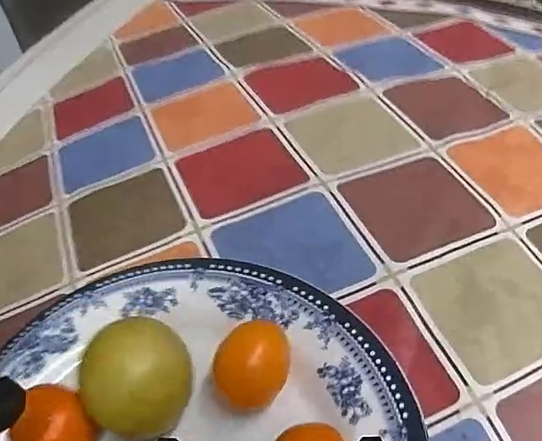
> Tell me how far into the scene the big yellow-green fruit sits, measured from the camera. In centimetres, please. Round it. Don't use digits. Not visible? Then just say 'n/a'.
Eighteen centimetres
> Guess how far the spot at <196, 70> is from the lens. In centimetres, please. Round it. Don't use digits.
Forty-two centimetres
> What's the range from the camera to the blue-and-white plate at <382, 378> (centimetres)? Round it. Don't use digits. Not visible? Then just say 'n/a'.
Twenty centimetres
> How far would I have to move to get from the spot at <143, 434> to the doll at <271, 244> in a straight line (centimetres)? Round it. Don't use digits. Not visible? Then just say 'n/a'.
n/a
